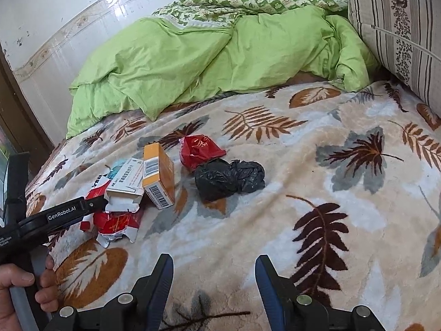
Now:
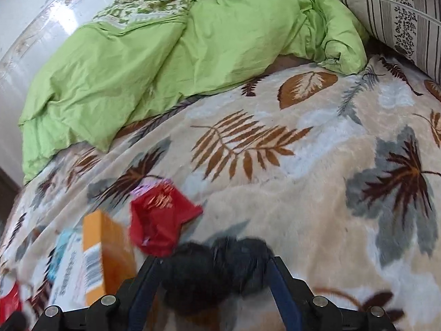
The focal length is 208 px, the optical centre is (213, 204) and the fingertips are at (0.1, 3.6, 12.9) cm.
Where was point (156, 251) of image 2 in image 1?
[198, 160]
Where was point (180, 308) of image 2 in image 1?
[201, 200]
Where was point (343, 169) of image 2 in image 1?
[316, 139]
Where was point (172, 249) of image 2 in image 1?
[206, 161]
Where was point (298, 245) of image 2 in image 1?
[279, 170]
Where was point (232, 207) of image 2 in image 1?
[244, 154]
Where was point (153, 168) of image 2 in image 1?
[194, 132]
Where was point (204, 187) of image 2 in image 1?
[228, 142]
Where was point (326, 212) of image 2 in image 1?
[299, 157]
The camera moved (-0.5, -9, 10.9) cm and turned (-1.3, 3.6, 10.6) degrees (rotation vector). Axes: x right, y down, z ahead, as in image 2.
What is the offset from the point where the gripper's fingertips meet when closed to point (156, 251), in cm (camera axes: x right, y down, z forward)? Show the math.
In image 1: (198, 160)
Lens distortion: small
Without the rotation = (198, 160) rotated by (1.3, -3.6, -10.6) degrees = (176, 159)
Parallax in y = 159 - 251 = -92 px
Pixels from centre = 159 - 204 = -45 px
Depth = (focal length × move down - pixels from centre × move ahead) / parallax = (208 × (-9) - (-45) × 10.9) / (-92) = (-1872 - (-490.5)) / (-92) = -1381.5 / (-92) = 15.0 cm
Right of the camera ≈ -4.3 cm
Down from the camera ≈ 3.5 cm
From the fingertips = (right, down, depth) - fingertips = (-4.3, 3.5, 15.0) - (0.1, 3.6, 12.9) = (-4.4, -0.1, 2.1) cm
Would the fingertips close on that exact spot? no
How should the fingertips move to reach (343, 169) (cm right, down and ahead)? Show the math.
In image 1: (316, 139)
Lens distortion: noticeable, but triangulation still works here
Without the rotation = (316, 139) rotated by (1.3, -3.6, -10.6) degrees = (287, 119)
Parallax in x = 287 - 343 = -56 px
Pixels from centre = 287 - 213 = 74 px
Depth = (focal length × move right - pixels from centre × move ahead) / parallax = (208 × (-0.5) - 74 × 10.9) / (-56) = (-104 - 806.6) / (-56) = -910.6 / (-56) = 16.3 cm
Right of the camera ≈ 12.0 cm
Down from the camera ≈ -3.2 cm
From the fingertips = (right, down, depth) - fingertips = (12.0, -3.2, 16.3) - (0.1, 3.6, 12.9) = (11.9, -6.8, 3.4) cm
Would the fingertips close on that exact spot? no
